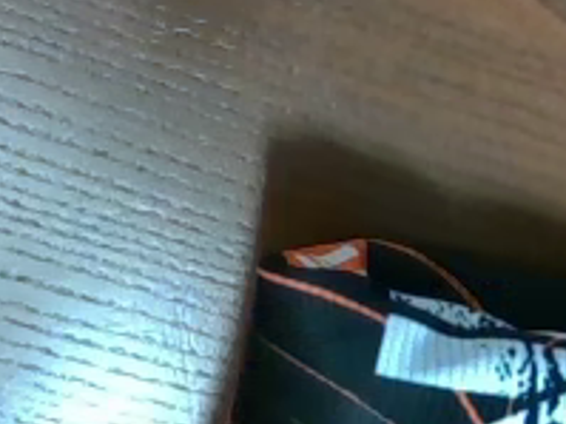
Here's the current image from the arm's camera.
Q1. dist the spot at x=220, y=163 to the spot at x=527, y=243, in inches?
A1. 2.7in

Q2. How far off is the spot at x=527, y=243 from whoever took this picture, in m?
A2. 0.198m

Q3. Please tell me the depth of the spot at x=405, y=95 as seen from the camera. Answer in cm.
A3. 18.3cm

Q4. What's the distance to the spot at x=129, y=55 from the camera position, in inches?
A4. 6.8in

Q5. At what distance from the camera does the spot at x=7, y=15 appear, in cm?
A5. 16.7cm

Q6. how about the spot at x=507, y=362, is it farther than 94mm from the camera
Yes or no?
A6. Yes

